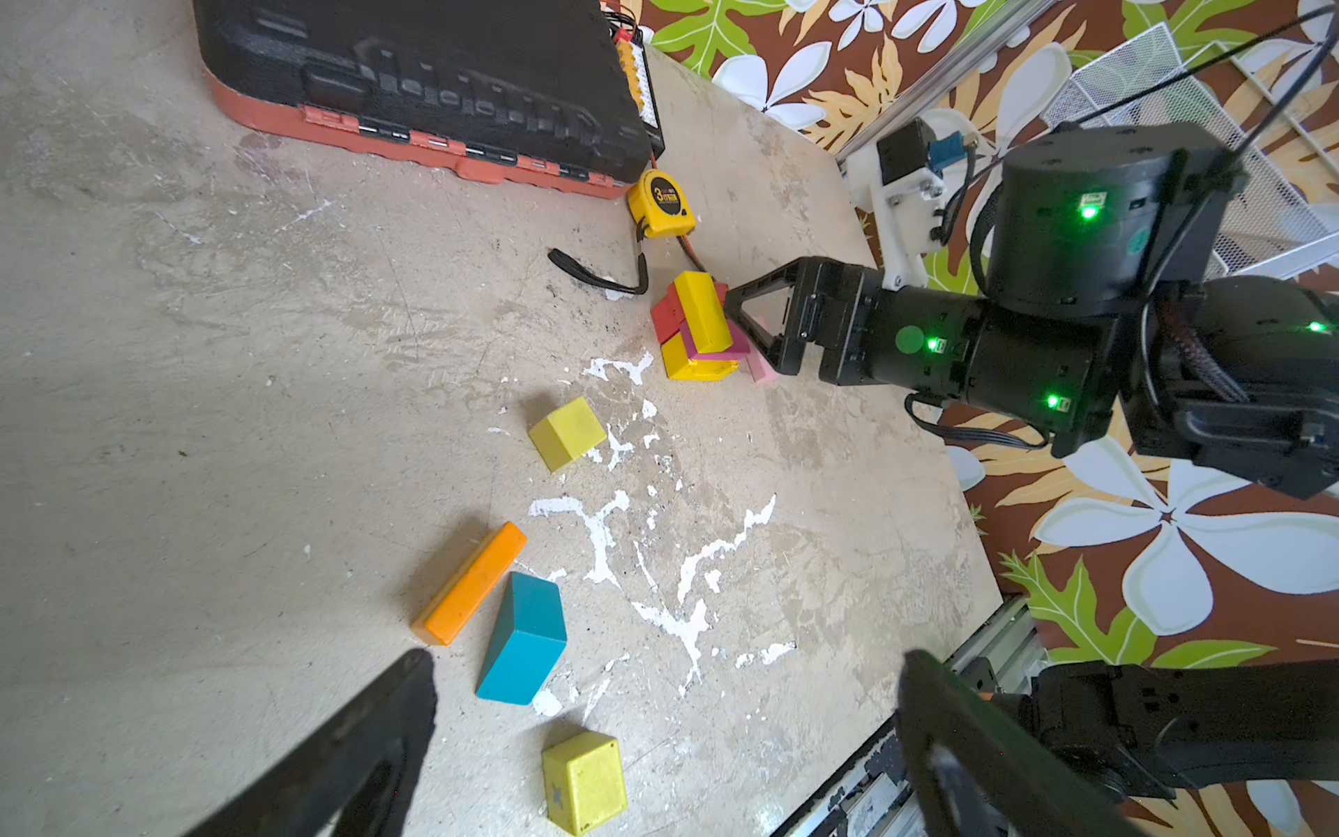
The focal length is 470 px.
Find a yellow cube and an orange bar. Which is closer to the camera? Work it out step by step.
Yellow cube: at (566, 432), depth: about 27.8 cm
Orange bar: at (471, 583), depth: about 22.2 cm
Depths: 22.2 < 27.8
Closer to the camera: orange bar
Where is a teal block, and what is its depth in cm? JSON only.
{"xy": [522, 638], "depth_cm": 23.0}
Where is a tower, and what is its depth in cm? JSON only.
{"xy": [699, 326], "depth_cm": 35.2}
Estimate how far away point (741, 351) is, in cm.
37.5
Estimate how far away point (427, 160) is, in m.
0.302
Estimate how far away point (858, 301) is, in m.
0.270
